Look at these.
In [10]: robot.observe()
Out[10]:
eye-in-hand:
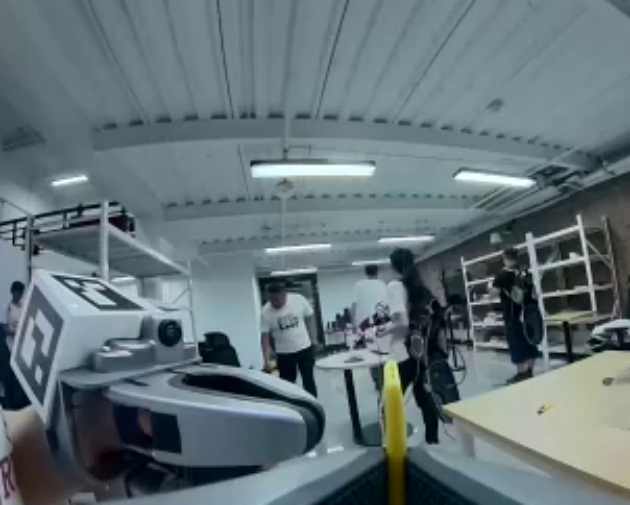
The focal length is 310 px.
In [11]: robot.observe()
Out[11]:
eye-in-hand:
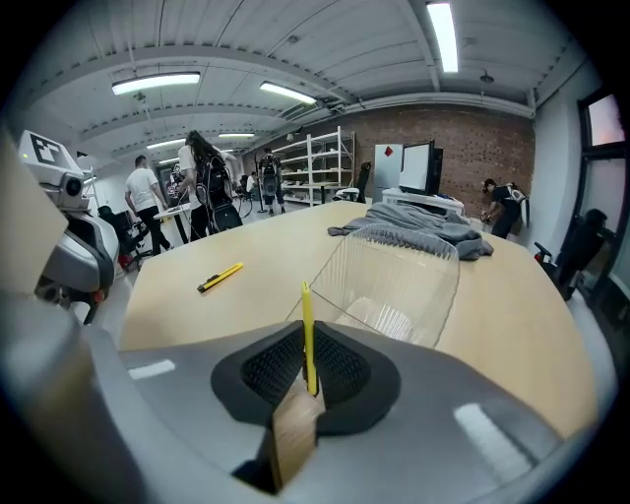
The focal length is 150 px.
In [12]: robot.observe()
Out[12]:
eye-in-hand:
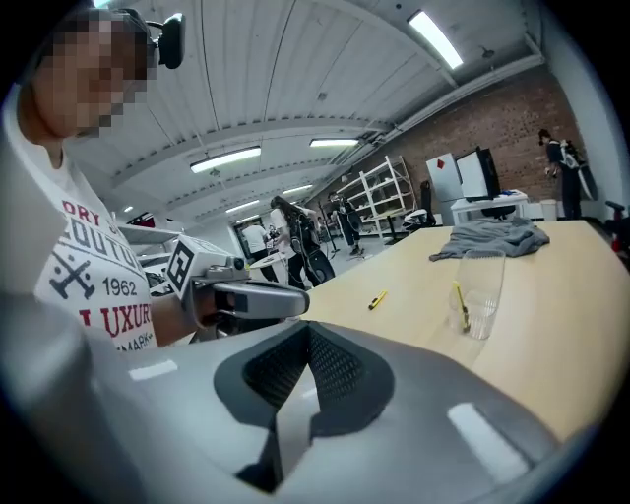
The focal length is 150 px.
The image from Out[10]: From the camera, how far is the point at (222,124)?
2.86m
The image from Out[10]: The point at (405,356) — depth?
2.14m
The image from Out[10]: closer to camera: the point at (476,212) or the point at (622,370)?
the point at (622,370)
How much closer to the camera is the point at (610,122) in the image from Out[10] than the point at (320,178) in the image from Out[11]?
1.69m
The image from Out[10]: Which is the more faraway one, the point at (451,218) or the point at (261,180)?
the point at (451,218)
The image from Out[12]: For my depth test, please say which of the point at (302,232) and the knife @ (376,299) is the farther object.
the point at (302,232)
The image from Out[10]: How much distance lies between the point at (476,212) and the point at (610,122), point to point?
2.62m
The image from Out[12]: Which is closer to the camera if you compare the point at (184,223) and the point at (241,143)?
the point at (241,143)
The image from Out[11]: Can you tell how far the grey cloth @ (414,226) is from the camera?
0.42m
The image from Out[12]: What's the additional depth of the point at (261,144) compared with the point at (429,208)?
0.44m
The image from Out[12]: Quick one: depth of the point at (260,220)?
5.12m
